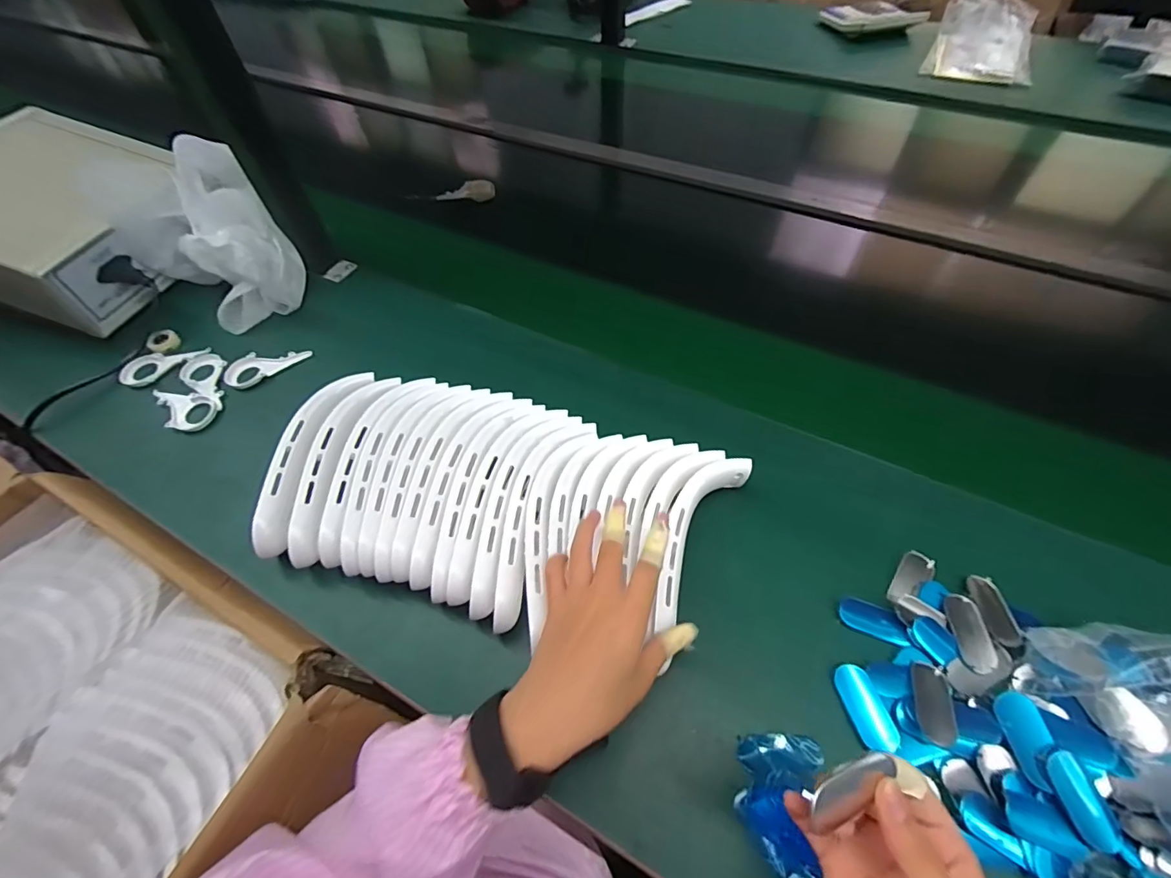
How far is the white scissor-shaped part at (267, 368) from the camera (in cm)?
60.2
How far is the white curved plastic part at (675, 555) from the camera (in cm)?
41.0
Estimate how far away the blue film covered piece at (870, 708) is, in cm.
36.7
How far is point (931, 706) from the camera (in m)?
0.358
